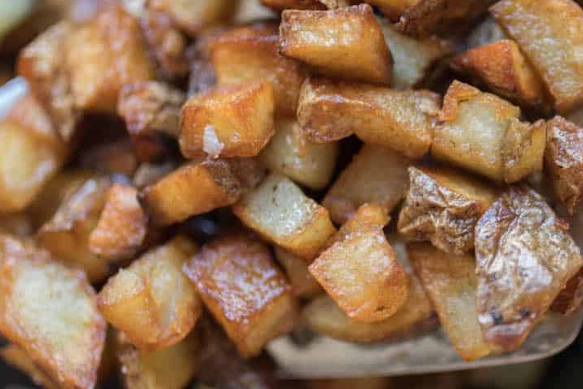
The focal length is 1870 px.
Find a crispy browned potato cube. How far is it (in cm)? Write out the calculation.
Position in the image: (519, 265)
Edge pixels: (505, 350), (532, 192)
Span in pixels = sqrt((532 - 505)^2 + (350 - 192)^2) = 160 px
Actual span ≈ 2.4 cm
Distance from the camera = focal length * actual span / span in pixels = 1870 * 2.4 / 160 = 28.1 cm
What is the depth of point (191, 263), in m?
0.297
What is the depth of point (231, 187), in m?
0.291
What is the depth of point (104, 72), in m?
0.313
